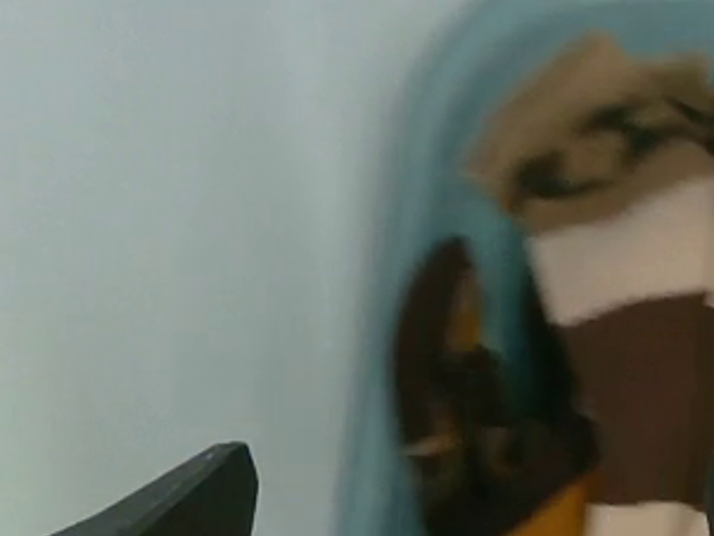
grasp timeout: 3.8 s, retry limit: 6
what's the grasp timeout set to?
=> 3.8 s
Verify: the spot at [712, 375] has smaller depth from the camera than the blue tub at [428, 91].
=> Yes
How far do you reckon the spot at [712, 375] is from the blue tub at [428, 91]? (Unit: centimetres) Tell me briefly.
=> Somewhere around 13.1 cm.
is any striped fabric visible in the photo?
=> Yes, there's a striped piece of fabric on the right side.
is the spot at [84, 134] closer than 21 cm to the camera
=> No
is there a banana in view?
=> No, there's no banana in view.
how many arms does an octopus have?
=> An octopus has eight arms.
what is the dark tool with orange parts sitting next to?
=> It's next to the brown and white striped fabric.
